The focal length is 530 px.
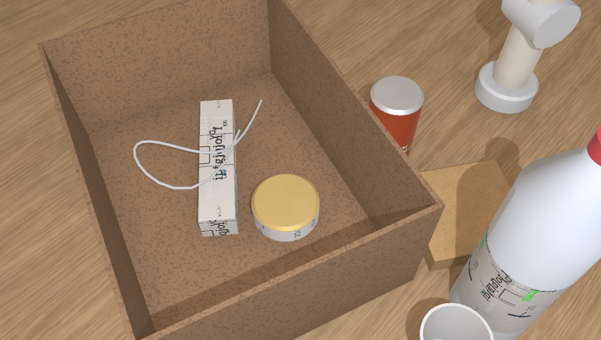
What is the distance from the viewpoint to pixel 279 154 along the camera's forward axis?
2.411 ft

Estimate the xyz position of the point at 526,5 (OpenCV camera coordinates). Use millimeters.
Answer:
(284, -207, 661)

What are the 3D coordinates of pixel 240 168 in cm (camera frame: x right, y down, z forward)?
(-8.2, -0.1, 72.0)

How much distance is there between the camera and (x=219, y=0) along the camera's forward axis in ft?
2.250

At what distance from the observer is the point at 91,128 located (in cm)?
74.9

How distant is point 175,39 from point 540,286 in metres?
0.525

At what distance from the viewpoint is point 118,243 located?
571 millimetres

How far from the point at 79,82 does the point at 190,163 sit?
0.176 meters

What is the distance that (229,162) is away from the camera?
2.217 feet

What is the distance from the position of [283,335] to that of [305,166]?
244mm

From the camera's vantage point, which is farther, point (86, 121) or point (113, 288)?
point (86, 121)

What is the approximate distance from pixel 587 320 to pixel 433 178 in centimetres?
23.9

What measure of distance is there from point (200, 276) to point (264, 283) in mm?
205

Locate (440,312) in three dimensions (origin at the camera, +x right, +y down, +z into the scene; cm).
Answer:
(14.4, 14.7, 53.9)

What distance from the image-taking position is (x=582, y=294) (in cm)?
61.9

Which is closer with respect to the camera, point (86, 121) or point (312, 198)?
point (312, 198)

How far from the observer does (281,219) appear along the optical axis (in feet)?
2.078

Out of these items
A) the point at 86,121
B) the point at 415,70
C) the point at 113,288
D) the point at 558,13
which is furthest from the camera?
the point at 415,70

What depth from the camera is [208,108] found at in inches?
28.75

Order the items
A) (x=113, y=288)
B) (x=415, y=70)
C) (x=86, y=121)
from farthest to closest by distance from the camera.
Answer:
(x=415, y=70) > (x=86, y=121) > (x=113, y=288)

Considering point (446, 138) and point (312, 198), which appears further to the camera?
point (446, 138)

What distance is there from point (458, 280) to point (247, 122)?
0.367 m

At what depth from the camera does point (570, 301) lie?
614 millimetres
